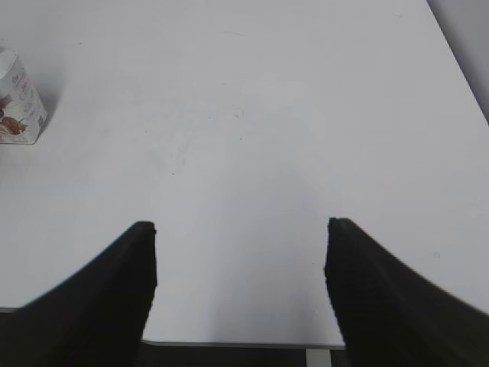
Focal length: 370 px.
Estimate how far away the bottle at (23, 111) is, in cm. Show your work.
True size ≈ 8.8 cm
Edges: (23, 66), (23, 144)
Apparent size = 144 − 66 = 78 px
Depth = focal length × true size ÷ apparent size = 370 × 8.8 ÷ 78 = 41.7 cm
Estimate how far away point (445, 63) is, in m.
0.552
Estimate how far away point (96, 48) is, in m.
0.546
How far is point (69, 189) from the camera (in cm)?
40.2
